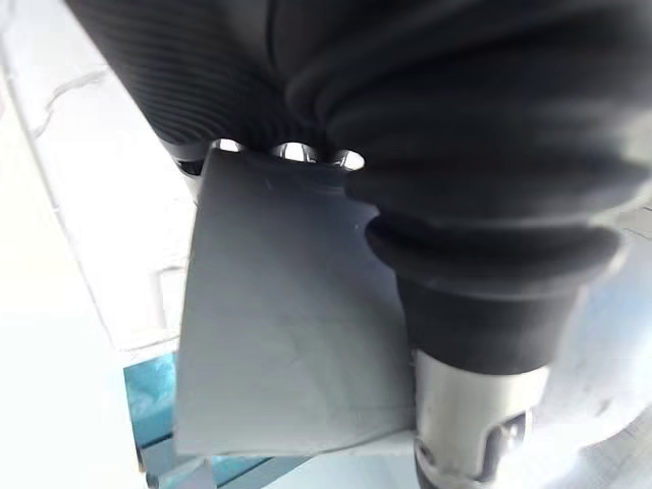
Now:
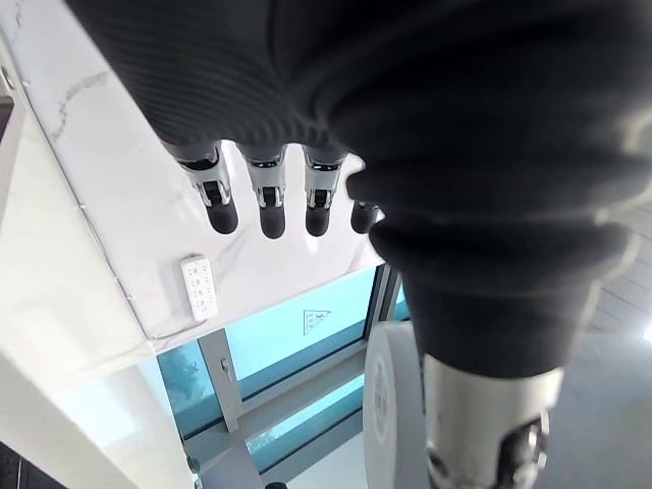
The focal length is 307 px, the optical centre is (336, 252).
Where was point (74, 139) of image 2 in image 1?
[58, 139]
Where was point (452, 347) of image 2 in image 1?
on the gripper
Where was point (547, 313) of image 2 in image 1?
on the gripper
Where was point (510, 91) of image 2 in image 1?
on the gripper
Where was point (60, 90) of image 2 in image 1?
[48, 87]
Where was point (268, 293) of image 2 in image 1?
hidden
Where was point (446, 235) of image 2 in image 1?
on the gripper
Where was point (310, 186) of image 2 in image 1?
moved
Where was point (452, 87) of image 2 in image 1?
on the gripper
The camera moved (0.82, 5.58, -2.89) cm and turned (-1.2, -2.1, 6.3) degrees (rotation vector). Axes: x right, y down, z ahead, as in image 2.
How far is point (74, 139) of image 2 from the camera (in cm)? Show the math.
In image 1: (58, 139)
Lens distortion: small
With the camera's turn undone = (58, 139) rotated by (1.2, 2.1, -6.3) degrees = (65, 165)
Disparity in y = 165 − 139 = 26 px
Pixels from centre = 165 − 252 = -87 px
Depth = (focal length × move down − pixels from centre × move ahead) / disparity = (307 × 5.58 − (-87) × (-2.89)) / 26 = (1713.06 − 251.43) / 26 = 1461.63 / 26 = 56.2 cm
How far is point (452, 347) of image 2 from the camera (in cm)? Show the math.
In image 1: it moves with the camera, so can't triangulate
Estimated depth ≈ 6.3 cm
